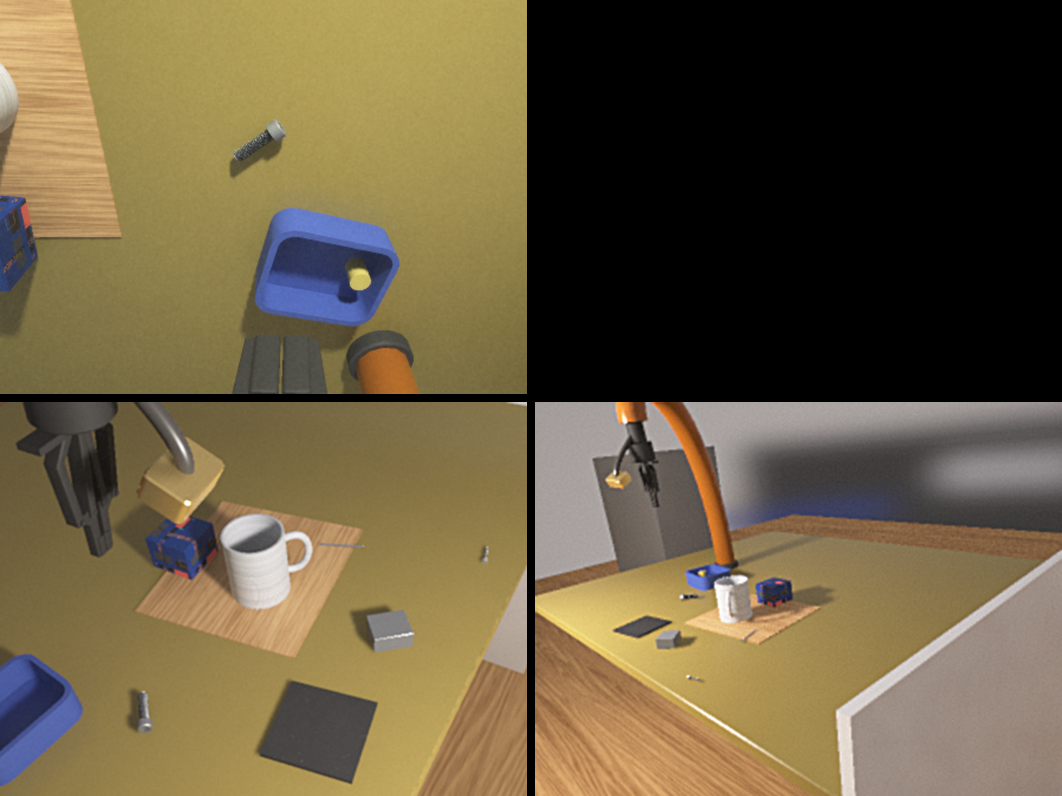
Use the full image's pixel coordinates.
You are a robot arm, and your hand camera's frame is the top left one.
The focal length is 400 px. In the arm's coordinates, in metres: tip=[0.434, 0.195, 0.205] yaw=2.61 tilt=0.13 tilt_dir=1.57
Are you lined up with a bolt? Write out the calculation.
Bolt: pixel (261, 140)
Going straight down, the gripper lands at: (270, 89)
Gap right in the image ≈ -0.007 m
Gap up in the image ≈ -0.043 m
Image right, in the arm's axes = (cos(yaw), sin(yaw)) = (cos(2.61), sin(2.61)) = (-0.862, 0.507)
Image up, in the arm's axes = (-sin(yaw), cos(yaw)) = (-0.507, -0.862)
Move = gap right × image right + gap up × image up = -0.007 × (-0.862, 0.507) + (-0.043) × (-0.507, -0.862) = (0.028, 0.034) m
New position = tip + move = (0.434, 0.195) + (0.028, 0.034) = (0.462, 0.229) m
Distance to move = √(0.028² + 0.034²) = 0.044 m
Lined up (within 0.02 m)? 0.044 ≥ 0.02, so no
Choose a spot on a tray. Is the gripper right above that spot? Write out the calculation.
Tray: pixel (321, 268)
Going straight down, the gripper lands at: (270, 89)
Gap right in the image ≈ 0.063 m
Gap up in the image ≈ -0.204 m
Image right, in the arm's axes = (cos(yaw), sin(yaw)) = (cos(2.61), sin(2.61)) = (-0.862, 0.507)
Image up, in the arm's axes = (-sin(yaw), cos(yaw)) = (-0.507, -0.862)
Move = gap right × image right + gap up × image up = 0.063 × (-0.862, 0.507) + (-0.204) × (-0.507, -0.862) = (0.049, 0.208) m
New position = tip + move = (0.434, 0.195) + (0.049, 0.208) = (0.483, 0.403) m
Distance to move = √(0.049² + 0.208²) = 0.214 m
Lined up (within 0.02 m)? 0.214 ≥ 0.02, so no
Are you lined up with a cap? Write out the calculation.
Cap: pixel (357, 274)
Going straight down, the gripper lands at: (270, 89)
Gap right in the image ≈ 0.098 m
Gap up in the image ≈ -0.190 m
Image right, in the arm's axes = (cos(yaw), sin(yaw)) = (cos(2.61), sin(2.61)) = (-0.862, 0.507)
Image up, in the arm's axes = (-sin(yaw), cos(yaw)) = (-0.507, -0.862)
Move = gap right × image right + gap up × image up = 0.098 × (-0.862, 0.507) + (-0.190) × (-0.507, -0.862) = (0.012, 0.213) m
New position = tip + move = (0.434, 0.195) + (0.012, 0.213) = (0.446, 0.408) m
Distance to move = √(0.012² + 0.213²) = 0.213 m
Lined up (within 0.02 m)? 0.213 ≥ 0.02, so no
